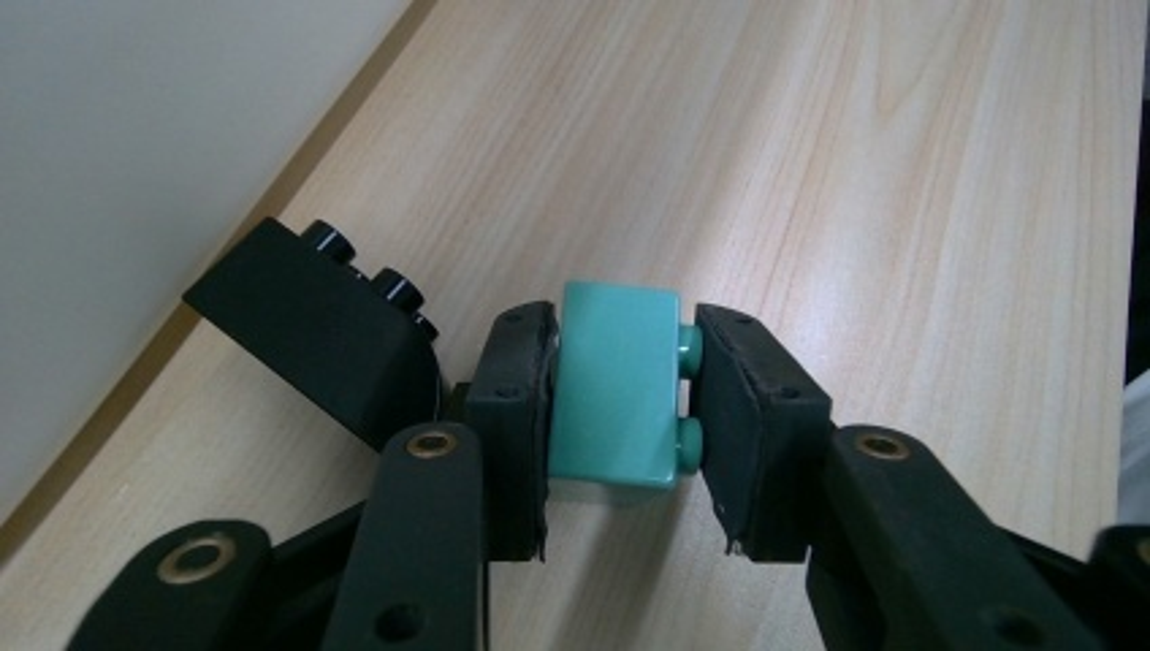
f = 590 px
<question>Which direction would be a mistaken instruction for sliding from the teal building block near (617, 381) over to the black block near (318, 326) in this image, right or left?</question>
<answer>Right.</answer>
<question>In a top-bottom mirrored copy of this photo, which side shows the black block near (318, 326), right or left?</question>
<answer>Left.</answer>
